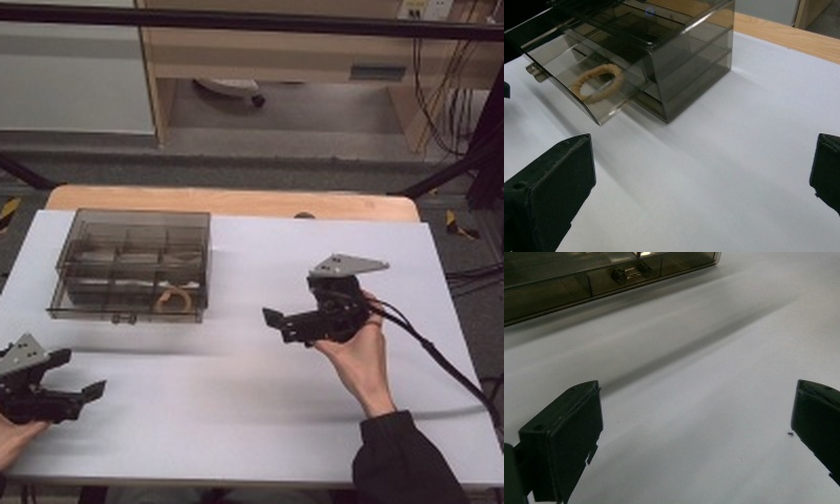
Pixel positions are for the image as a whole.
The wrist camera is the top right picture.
- Looking at this photo, what's the depth of pixel (800, 132)? (Unit: meters)
= 0.252
- How far away from the viewer does the box at (669, 58) sit? (Unit: meters)
= 0.228
- Give the 3D distance separating the box at (669, 58) and pixel (541, 71). (Unit: meters)
= 0.141
- distance from camera to pixel (541, 71)? (Unit: meters)
= 0.251
- From the camera, how far is pixel (534, 131)? (Unit: meters)
= 0.324
